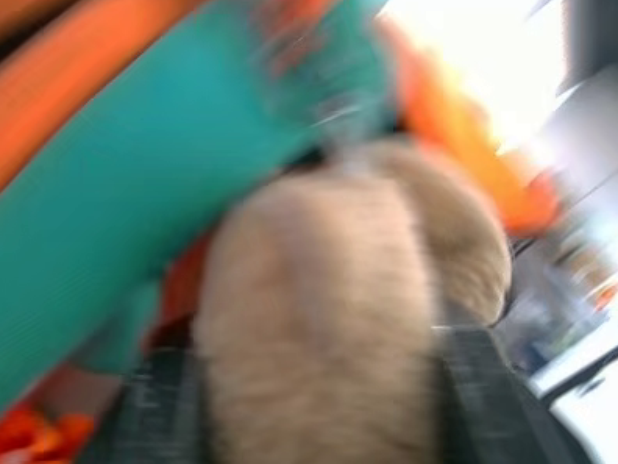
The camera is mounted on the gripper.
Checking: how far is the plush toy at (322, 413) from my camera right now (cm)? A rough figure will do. About 7 centimeters
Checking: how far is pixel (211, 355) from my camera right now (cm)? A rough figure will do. About 7 centimeters
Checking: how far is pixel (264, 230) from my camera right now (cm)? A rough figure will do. About 8 centimeters
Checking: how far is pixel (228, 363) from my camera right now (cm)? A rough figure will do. About 7 centimeters
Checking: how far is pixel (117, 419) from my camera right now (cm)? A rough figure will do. About 6 centimeters
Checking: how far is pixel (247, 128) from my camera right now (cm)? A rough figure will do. About 9 centimeters
